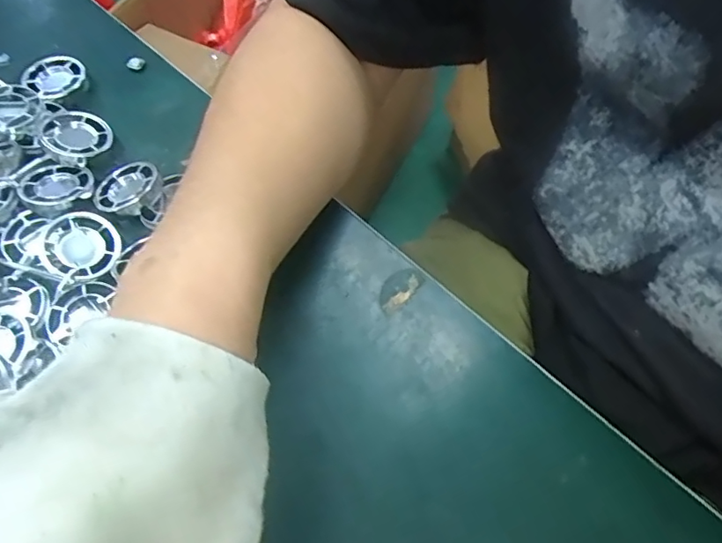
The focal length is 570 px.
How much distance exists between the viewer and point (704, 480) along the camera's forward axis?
0.355 m

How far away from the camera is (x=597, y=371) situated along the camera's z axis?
36.6 cm

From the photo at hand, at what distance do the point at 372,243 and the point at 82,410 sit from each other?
0.651ft

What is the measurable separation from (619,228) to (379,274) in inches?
6.22

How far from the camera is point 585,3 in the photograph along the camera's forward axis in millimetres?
271

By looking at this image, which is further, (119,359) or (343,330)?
(343,330)

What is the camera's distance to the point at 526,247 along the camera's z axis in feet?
1.348

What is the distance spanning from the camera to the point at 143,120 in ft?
1.208

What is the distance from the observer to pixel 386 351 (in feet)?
0.967

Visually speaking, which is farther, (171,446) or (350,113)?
(350,113)

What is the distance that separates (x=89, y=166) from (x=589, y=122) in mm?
303

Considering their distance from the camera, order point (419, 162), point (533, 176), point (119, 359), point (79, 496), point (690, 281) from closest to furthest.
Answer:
point (79, 496), point (119, 359), point (690, 281), point (533, 176), point (419, 162)

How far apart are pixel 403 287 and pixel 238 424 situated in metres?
0.155

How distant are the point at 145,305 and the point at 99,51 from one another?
0.937 feet

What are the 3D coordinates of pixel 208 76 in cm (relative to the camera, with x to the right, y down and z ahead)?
(-26.8, -34.2, 99.5)

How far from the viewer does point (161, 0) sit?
3.874ft

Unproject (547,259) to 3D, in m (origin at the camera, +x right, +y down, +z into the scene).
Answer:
(0.129, -0.008, 0.394)

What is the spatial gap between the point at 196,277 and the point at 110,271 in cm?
13.4

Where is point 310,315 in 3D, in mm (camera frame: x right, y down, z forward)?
(-27, 23, 301)

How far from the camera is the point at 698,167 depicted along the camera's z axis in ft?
1.006

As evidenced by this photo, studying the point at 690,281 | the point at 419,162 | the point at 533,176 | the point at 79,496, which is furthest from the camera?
the point at 419,162

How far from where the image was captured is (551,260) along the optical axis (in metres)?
0.391
